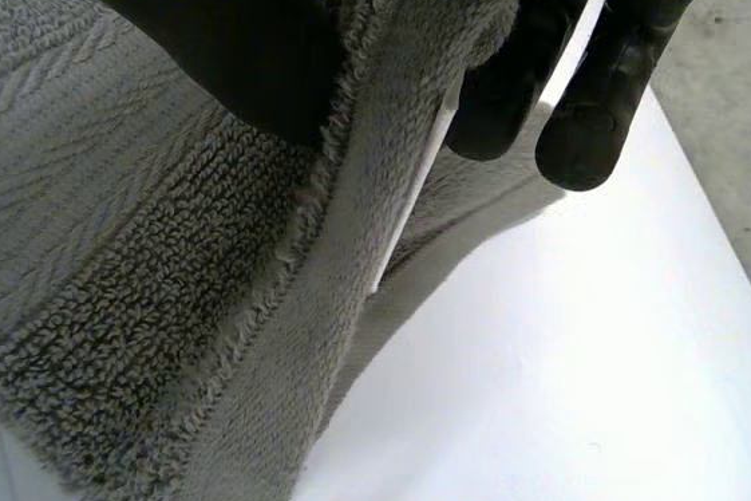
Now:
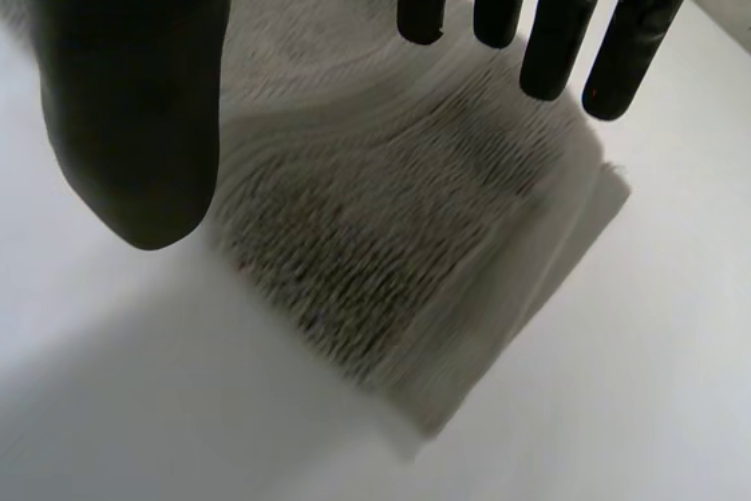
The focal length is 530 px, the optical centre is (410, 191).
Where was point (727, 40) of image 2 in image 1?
[717, 235]
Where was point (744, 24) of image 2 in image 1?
[741, 223]
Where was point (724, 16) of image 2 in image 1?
[724, 206]
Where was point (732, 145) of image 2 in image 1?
[675, 401]
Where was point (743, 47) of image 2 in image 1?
[732, 245]
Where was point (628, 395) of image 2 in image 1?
out of view
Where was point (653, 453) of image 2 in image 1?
out of view
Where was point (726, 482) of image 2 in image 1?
out of view
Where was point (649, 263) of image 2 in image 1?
out of view
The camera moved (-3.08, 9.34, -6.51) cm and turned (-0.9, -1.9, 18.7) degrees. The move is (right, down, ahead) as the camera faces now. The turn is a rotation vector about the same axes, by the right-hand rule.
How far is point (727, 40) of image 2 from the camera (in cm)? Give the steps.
Same point in image 1: (717, 235)
Lens distortion: small
With the camera's turn undone = (717, 235) rotated by (0.9, 1.9, -18.7) degrees = (737, 122)
Shift in y = 122 - 40 = 82 px
Pixels from centre = 122 - 191 = -69 px
Depth = (focal length * move down - pixels from centre * move ahead) / shift = (530 * 9.34 - (-69) * (-6.51)) / 82 = (4950.2 - 449.19) / 82 = 4501.01 / 82 = 54.9 cm
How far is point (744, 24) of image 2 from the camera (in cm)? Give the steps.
Same point in image 1: (741, 223)
Lens distortion: small
With the camera's turn undone = (741, 223) rotated by (0.9, 1.9, -18.7) degrees = (757, 102)
Shift in y = 102 - 24 = 78 px
Pixels from centre = 102 - 191 = -89 px
Depth = (focal length * move down - pixels from centre * move ahead) / shift = (530 * 9.34 - (-89) * (-6.51)) / 78 = (4950.2 - 579.39) / 78 = 4370.81 / 78 = 56.0 cm
